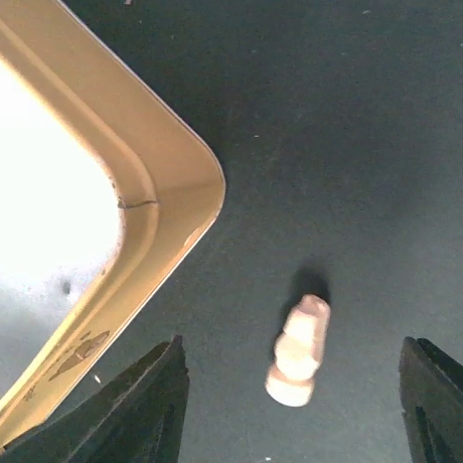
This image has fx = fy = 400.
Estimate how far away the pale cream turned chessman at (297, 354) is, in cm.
14.4
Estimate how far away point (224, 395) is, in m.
0.165
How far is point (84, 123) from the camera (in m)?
0.095
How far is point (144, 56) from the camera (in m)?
0.146
